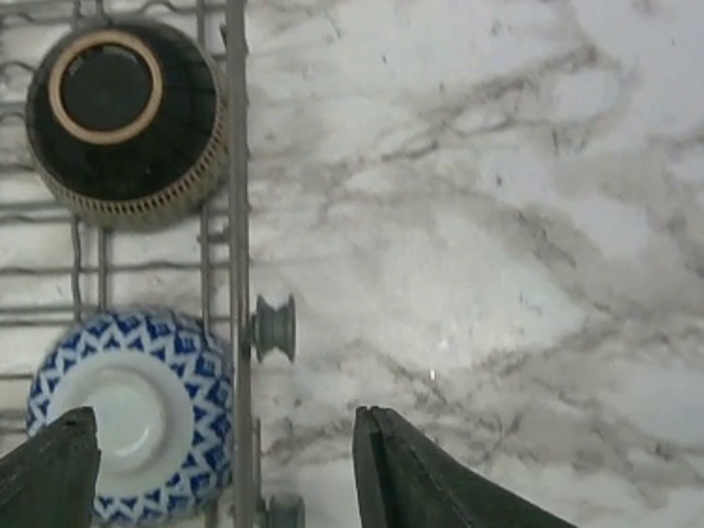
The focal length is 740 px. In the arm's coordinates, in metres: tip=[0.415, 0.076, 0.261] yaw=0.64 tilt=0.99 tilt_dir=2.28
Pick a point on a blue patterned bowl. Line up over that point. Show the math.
Blue patterned bowl: pixel (150, 371)
Going straight down, the gripper lands at: (299, 420)
Gap right in the picture ~ -0.064 m
Gap up in the picture ~ 0.024 m
Picture right, in the arm's axes = (cos(yaw), sin(yaw)) = (cos(0.64), sin(0.64)) = (0.802, 0.597)
Picture up, in the arm's axes = (-sin(yaw), cos(yaw)) = (-0.597, 0.802)
Move = gap right * picture right + gap up * picture up = -0.064 * (0.802, 0.597) + 0.024 * (-0.597, 0.802) = (-0.066, -0.019) m
Target = tip + move = (0.415, 0.076) + (-0.066, -0.019) = (0.349, 0.057) m
Length of the move = sqrt((-0.066)**2 + (-0.019)**2) = 0.069 m
Lined up before the move (within 0.02 m)? 0.069 >= 0.02, so no
